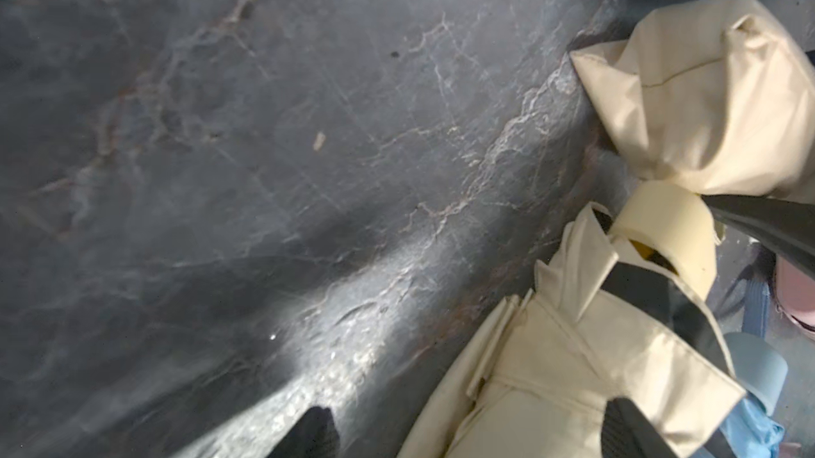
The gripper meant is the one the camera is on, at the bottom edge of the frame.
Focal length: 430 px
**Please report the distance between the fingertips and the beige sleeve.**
11.8 centimetres.

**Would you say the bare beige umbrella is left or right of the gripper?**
Right.

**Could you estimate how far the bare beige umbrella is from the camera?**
11.3 centimetres.

